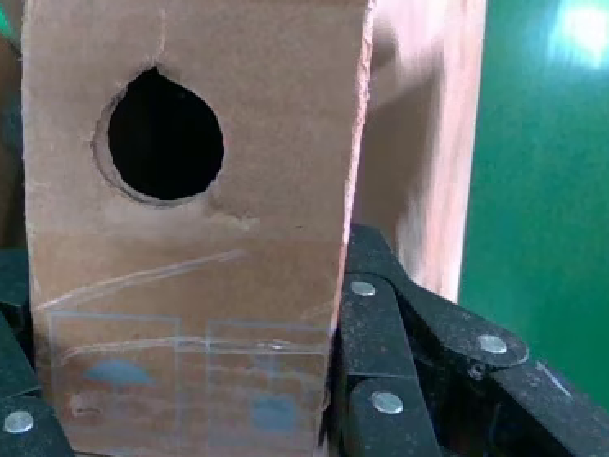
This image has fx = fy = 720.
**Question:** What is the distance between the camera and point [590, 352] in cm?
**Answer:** 62.9 centimetres.

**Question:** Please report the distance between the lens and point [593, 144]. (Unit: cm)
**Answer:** 62.4 centimetres.

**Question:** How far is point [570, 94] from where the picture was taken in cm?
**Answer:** 61.9 centimetres.

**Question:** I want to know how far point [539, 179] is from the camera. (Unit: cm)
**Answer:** 61.7 centimetres.

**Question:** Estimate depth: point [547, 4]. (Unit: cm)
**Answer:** 61.4 centimetres.

